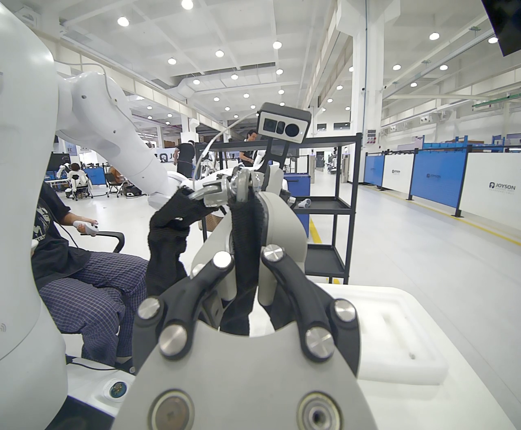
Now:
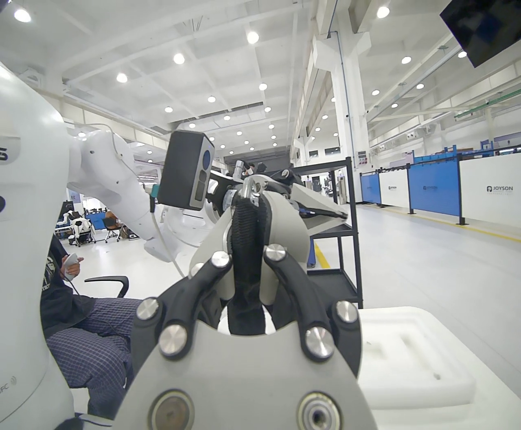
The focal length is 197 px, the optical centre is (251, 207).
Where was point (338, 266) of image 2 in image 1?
[329, 242]
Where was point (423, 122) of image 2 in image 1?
[439, 107]
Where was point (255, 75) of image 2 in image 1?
[270, 31]
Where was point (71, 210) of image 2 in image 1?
[68, 162]
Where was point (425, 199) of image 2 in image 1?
[426, 187]
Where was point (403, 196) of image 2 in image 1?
[405, 181]
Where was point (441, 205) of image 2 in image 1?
[440, 195]
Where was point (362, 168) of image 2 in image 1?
[369, 147]
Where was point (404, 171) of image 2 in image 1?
[411, 156]
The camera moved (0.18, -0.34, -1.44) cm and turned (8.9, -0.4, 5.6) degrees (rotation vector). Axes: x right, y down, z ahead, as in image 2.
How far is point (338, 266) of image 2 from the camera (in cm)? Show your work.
In image 1: (329, 242)
Lens distortion: small
Corrected for the turn = (329, 242) rotated by (-8.9, 0.4, -5.6) degrees = (338, 266)
Disparity in x = 338 - 338 = 0 px, too small to triangulate
Depth: about 198.4 cm
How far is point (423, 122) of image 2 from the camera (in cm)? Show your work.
In image 1: (439, 107)
Lens distortion: too large to triangulate
Depth: about 495.7 cm
